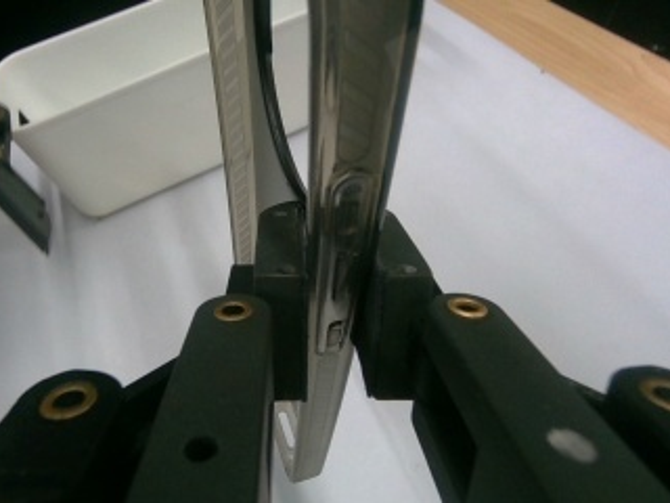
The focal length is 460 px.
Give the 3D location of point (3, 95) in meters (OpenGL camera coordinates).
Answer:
(-0.220, 0.104, -0.280)

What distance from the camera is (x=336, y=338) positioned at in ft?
0.31

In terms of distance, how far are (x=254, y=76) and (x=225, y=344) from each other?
59 mm

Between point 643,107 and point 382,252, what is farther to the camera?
point 643,107

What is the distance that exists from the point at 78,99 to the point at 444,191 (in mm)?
288

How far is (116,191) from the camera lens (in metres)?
0.32

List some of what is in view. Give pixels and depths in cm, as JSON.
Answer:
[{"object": "tray", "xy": [128, 126], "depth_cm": 28.2}, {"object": "ribbed grey strip", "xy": [233, 126], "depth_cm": 11.0}]

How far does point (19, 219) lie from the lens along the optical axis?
19.9 centimetres

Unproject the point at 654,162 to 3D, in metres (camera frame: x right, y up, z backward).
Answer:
(0.206, 0.058, -0.315)

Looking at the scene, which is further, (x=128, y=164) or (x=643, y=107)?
(x=643, y=107)

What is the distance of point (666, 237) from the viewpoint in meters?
0.28

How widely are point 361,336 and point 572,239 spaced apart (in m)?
0.24

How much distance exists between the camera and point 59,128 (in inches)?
10.17

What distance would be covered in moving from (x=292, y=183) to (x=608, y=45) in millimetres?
428

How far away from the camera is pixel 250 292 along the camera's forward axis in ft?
0.29

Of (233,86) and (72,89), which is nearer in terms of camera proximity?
(233,86)

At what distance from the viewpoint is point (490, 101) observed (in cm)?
36.6

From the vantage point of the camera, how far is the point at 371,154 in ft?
0.23
